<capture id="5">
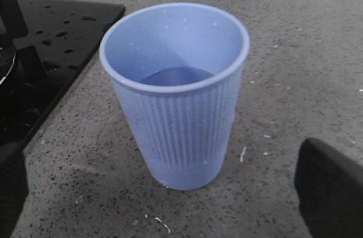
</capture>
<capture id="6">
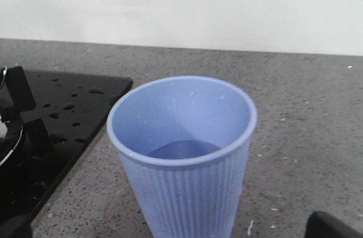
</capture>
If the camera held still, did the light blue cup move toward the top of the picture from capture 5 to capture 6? No.
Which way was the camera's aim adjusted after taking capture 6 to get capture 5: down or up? Down.
